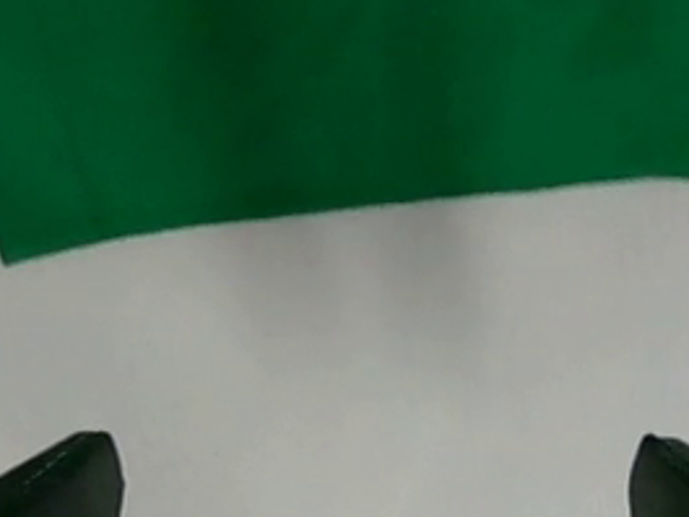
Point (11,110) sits 8.2 inches from the camera.
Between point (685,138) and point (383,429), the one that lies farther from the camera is point (383,429).
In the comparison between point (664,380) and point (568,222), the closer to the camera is point (568,222).
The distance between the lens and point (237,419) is 11.4 inches.
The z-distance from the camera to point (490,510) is 13.6 inches.
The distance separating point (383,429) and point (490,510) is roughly 2.6 inches.
